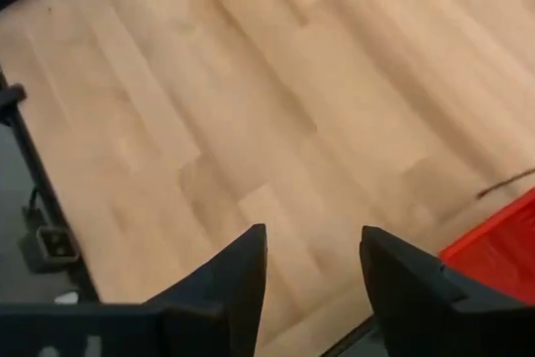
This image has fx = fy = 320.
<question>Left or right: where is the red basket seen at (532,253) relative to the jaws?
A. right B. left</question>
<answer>A. right</answer>
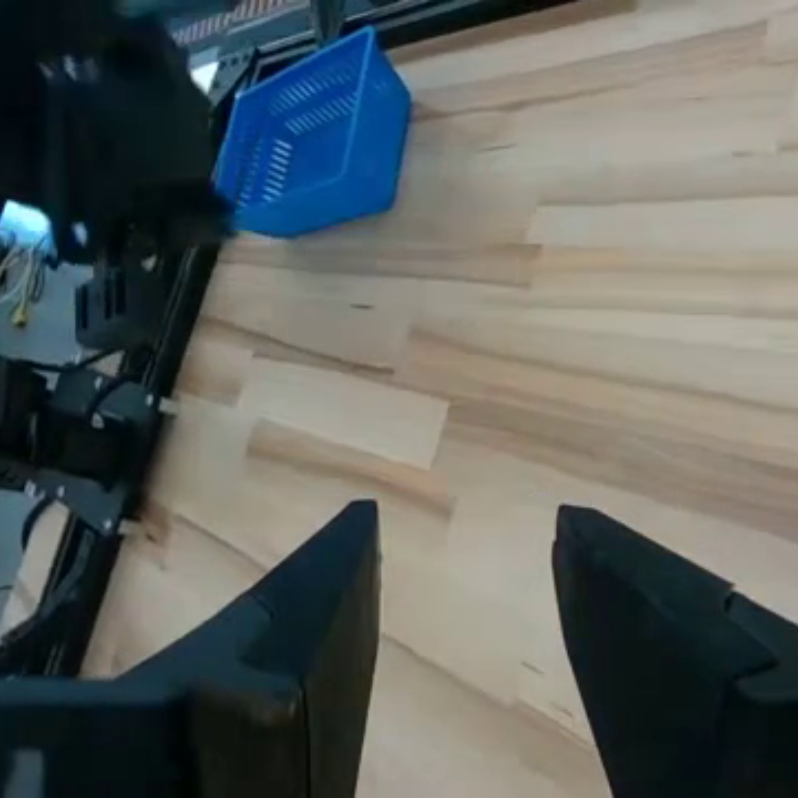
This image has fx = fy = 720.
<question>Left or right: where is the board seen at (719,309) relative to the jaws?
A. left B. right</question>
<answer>B. right</answer>
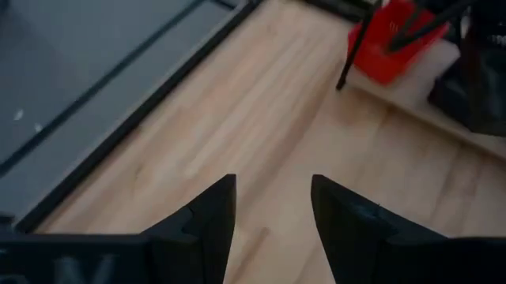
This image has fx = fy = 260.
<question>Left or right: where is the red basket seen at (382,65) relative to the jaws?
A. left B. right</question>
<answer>B. right</answer>
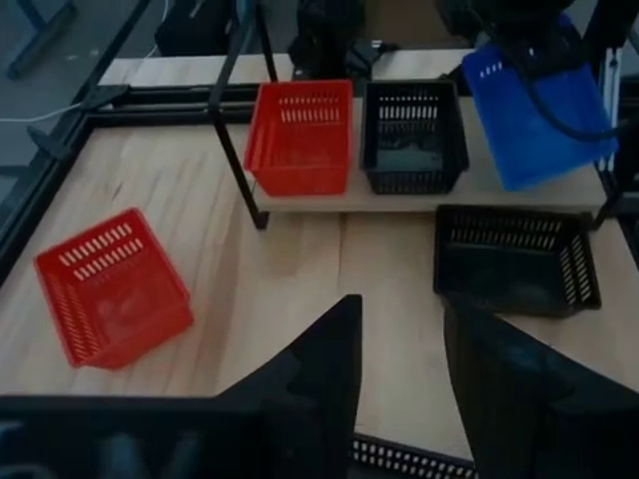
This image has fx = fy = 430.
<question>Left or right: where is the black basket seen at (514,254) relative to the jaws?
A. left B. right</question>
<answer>B. right</answer>
